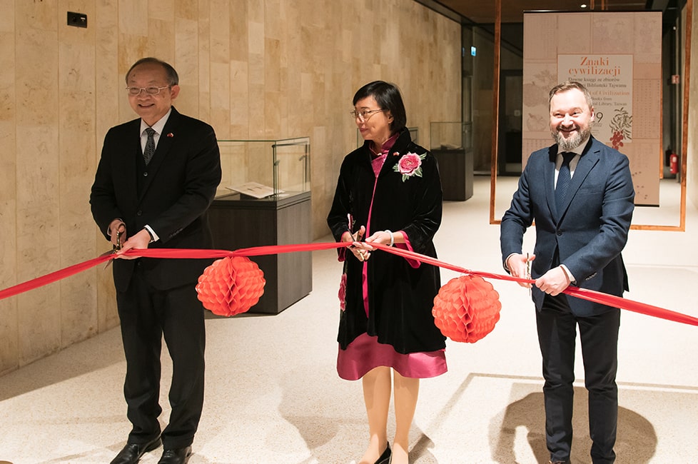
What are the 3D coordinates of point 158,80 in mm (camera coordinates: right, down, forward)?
(-822, -653, 3639)

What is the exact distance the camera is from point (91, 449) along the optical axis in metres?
4.12

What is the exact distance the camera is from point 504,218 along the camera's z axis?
11.8ft

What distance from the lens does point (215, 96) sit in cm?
829

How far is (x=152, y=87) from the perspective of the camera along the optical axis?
3.63m

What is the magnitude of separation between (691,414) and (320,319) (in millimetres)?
3034

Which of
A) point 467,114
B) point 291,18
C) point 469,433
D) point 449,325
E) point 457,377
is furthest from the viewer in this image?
point 467,114

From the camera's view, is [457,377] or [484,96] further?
[484,96]

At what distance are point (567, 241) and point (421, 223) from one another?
1.97ft

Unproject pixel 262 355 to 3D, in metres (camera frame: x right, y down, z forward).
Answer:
(-0.59, 0.84, 5.75)

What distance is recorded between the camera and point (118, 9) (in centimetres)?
648

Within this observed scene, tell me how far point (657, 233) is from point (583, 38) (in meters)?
4.73

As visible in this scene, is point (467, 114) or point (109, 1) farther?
point (467, 114)

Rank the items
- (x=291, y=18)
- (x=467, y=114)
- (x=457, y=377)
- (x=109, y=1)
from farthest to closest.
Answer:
(x=467, y=114), (x=291, y=18), (x=109, y=1), (x=457, y=377)

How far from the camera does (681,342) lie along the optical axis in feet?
19.6

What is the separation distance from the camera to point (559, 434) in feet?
11.8

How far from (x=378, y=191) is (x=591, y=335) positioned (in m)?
1.05

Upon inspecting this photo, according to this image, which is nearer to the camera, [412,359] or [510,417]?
[412,359]

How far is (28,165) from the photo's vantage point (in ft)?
18.2

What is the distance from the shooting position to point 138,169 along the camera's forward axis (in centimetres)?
374

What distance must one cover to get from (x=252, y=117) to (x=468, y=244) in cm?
320

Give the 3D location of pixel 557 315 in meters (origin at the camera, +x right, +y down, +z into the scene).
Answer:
(0.86, 0.35, 3.51)

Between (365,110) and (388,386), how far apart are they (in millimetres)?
1220
